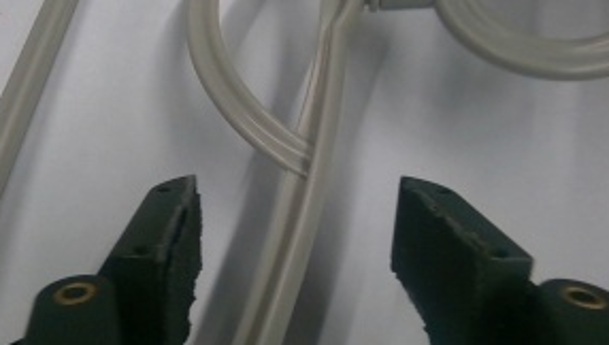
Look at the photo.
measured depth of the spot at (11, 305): 11.5cm.
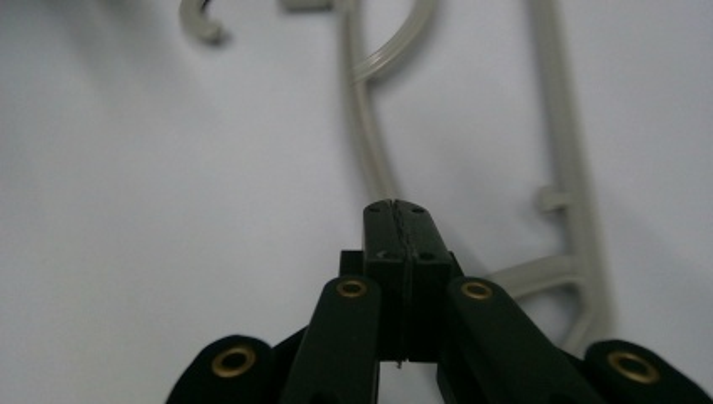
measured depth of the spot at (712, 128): 14.4cm.
